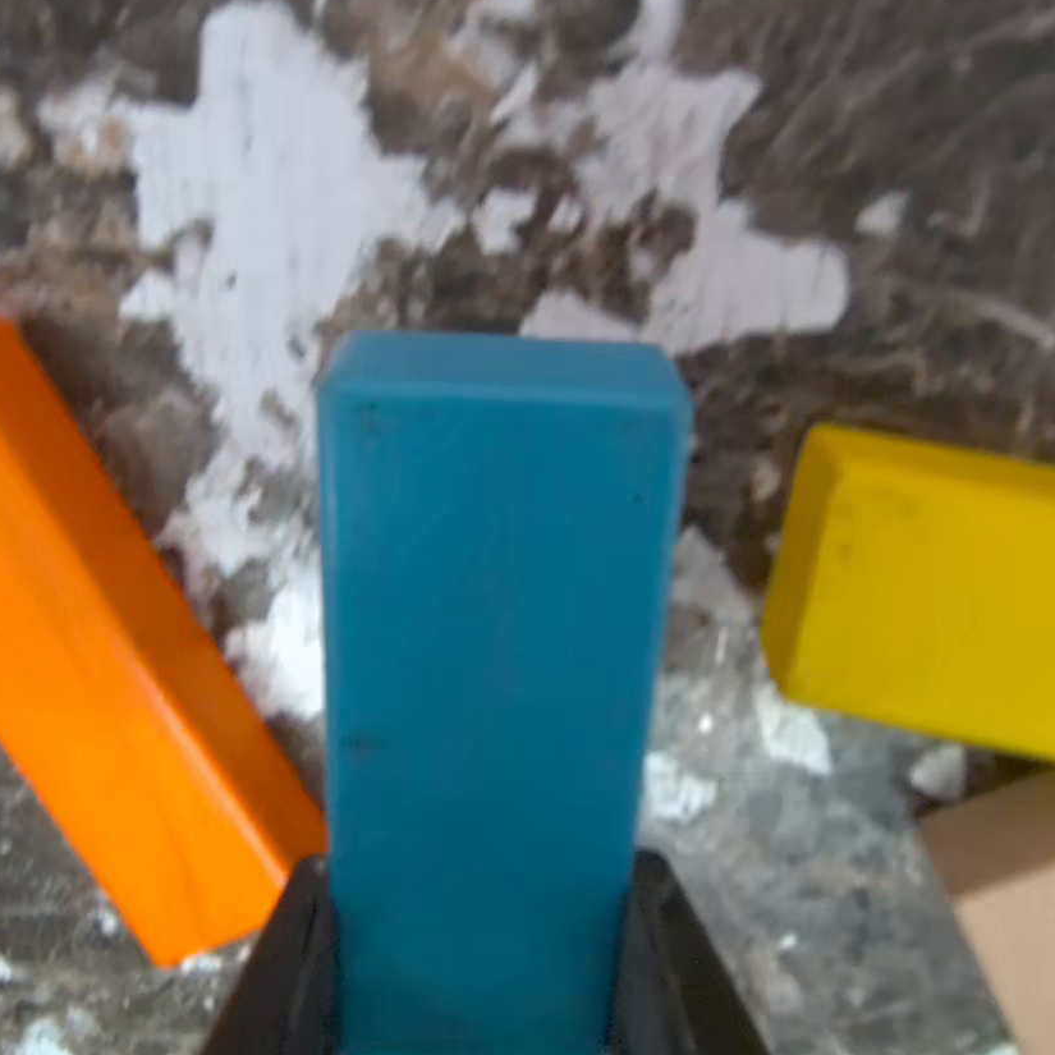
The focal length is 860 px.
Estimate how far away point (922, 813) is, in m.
0.12
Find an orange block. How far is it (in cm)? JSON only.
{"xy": [53, 625], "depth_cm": 11.7}
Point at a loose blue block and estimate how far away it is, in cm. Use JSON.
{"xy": [500, 654], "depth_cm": 7.1}
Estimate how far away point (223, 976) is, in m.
0.15
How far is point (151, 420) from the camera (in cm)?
12.2
